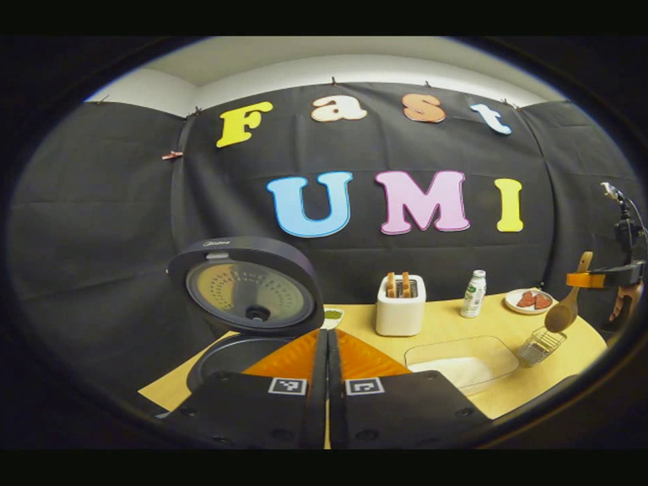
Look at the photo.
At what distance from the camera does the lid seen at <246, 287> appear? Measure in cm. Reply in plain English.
Approximately 31.5 centimeters.
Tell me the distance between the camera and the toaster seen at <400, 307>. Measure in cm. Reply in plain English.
Depth: 51.4 centimeters.
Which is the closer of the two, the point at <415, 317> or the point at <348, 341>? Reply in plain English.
Looks like the point at <348, 341>.
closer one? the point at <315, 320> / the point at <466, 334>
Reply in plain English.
The point at <315, 320>.
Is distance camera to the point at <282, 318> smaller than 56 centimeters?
yep
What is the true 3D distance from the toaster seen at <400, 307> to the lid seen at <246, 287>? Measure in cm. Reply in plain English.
Close to 39.4 centimeters.
